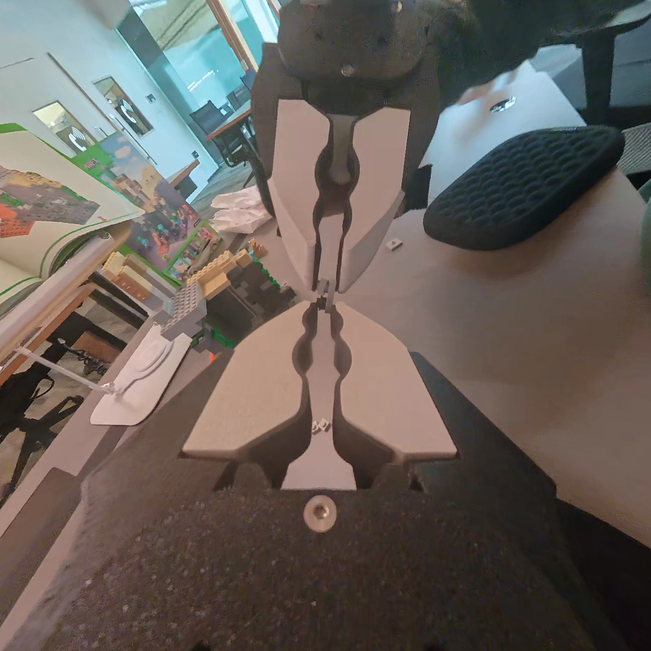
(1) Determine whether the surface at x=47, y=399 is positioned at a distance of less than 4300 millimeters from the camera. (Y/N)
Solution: Y
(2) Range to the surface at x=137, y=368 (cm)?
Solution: 44.4 centimeters
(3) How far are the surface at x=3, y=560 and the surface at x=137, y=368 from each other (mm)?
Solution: 253 millimeters
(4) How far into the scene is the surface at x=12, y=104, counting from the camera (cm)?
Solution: 339.2 centimeters
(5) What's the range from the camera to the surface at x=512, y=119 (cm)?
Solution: 39.0 centimeters
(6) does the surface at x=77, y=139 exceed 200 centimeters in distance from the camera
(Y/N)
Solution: Y
